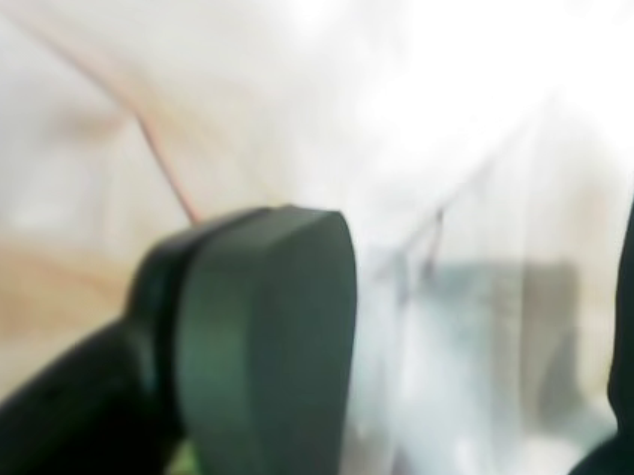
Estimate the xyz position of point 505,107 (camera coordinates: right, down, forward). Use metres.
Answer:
(0.040, -0.028, 0.177)

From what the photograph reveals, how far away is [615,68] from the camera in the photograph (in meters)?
0.17

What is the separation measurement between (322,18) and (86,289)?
0.09m

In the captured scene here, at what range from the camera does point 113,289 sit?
0.21 m

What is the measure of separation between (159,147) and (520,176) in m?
0.08

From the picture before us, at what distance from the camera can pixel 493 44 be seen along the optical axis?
0.17 metres

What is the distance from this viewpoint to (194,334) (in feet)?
0.27

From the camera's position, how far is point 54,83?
0.680 ft

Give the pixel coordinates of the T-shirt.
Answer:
[48,23]

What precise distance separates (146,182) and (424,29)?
0.07 metres

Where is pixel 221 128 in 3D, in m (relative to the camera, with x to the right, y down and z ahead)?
(-0.019, -0.023, 0.197)

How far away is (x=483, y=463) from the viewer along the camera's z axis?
0.19 meters

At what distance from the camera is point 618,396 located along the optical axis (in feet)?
0.59

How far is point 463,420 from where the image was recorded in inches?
7.45

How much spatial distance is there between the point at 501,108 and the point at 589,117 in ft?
0.06
